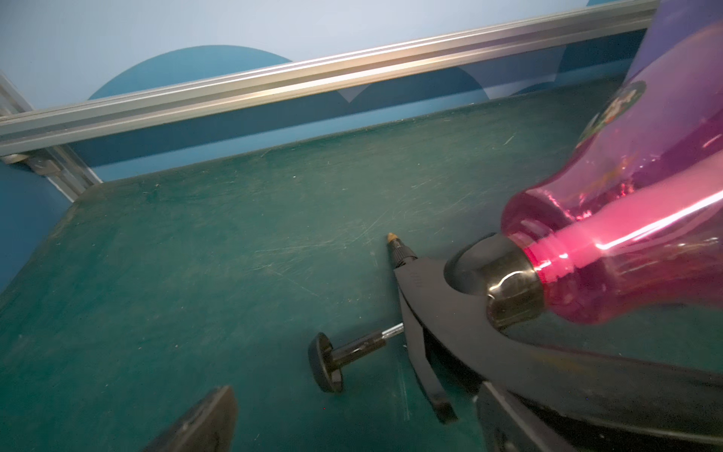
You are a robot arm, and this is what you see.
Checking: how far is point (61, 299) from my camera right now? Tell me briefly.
The camera is separated from point (61, 299) by 8.5 inches.
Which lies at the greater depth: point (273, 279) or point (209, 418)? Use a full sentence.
Of point (273, 279) and point (209, 418), the one sitting further away is point (273, 279).
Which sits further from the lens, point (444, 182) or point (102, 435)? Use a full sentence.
Between point (102, 435) and point (444, 182), the object deeper in the scene is point (444, 182).
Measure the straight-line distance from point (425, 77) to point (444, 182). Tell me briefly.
distance from point (425, 77) to point (444, 182) is roughly 7.0 inches
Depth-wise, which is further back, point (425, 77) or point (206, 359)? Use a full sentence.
In terms of distance to the camera, between point (425, 77) and point (206, 359) the larger belongs to point (425, 77).
